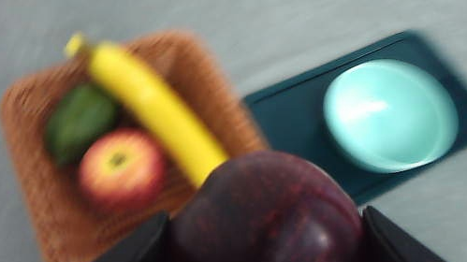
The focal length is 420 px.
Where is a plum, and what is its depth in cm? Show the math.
Position in the image: (267, 254)
Edge pixels: (169, 247), (362, 247)
Span in the image = 362 - 169 = 193 px
Physical span: about 4.8 cm
Distance from the camera = focal length * physical span / span in the image = 420 * 4.8 / 193 = 10.4 cm
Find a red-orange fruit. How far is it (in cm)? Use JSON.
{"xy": [121, 167], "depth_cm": 35.0}
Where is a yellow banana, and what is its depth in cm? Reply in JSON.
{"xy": [153, 110], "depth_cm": 39.7}
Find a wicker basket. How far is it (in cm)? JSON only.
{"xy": [51, 221], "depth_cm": 34.6}
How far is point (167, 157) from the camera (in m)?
0.41
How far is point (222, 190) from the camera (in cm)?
10.8
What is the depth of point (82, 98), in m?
0.39
